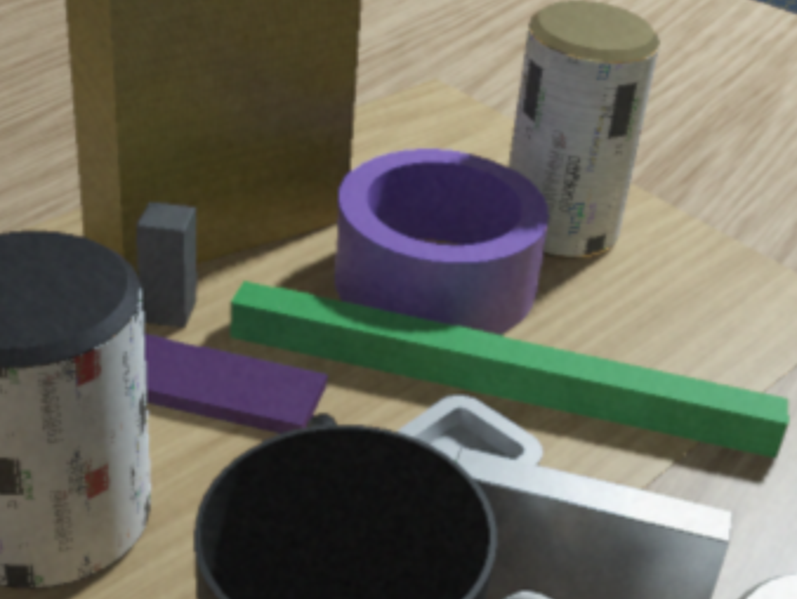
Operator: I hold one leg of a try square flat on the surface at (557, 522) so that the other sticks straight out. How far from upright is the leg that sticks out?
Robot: 90 degrees
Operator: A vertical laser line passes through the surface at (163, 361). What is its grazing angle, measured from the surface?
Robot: 90 degrees
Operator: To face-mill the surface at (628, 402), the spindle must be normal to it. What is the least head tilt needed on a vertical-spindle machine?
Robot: 89 degrees
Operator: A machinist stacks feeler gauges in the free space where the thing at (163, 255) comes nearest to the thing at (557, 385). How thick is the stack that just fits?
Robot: 2 cm
